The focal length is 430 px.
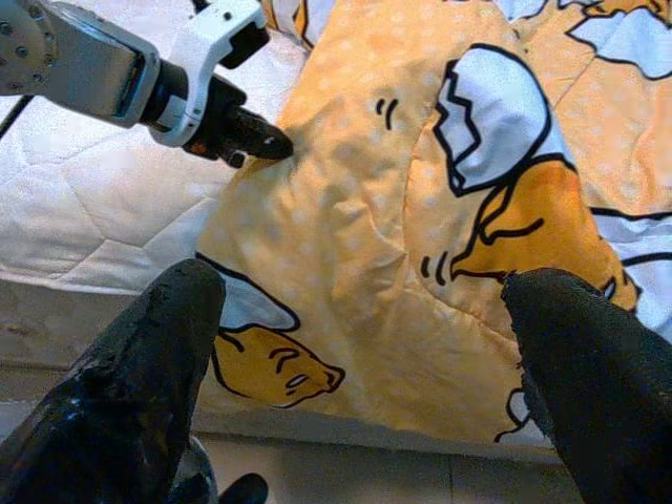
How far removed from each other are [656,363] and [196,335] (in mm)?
78

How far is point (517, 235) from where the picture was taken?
32.8 cm

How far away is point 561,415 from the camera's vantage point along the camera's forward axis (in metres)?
0.08

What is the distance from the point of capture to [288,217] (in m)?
0.36

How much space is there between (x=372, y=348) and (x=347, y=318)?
0.135ft

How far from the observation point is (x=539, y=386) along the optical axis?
8.6 cm

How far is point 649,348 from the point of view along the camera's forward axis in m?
0.07

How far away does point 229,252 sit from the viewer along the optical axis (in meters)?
0.37

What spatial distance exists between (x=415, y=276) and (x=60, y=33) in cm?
28.5

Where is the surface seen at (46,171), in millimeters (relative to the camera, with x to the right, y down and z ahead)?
(-285, -75, 416)

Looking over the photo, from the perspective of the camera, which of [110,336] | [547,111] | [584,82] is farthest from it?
[584,82]

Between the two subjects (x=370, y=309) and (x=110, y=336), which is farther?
(x=370, y=309)

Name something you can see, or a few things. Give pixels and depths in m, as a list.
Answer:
- quilt (420, 209): 0.342 m

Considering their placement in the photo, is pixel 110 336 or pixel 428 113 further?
pixel 428 113

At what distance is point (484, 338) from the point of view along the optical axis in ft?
1.21

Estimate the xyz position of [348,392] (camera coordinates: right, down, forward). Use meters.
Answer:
(0.014, 0.151, 0.438)

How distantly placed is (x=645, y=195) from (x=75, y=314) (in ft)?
1.89

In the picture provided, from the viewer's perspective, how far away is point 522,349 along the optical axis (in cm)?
9.5
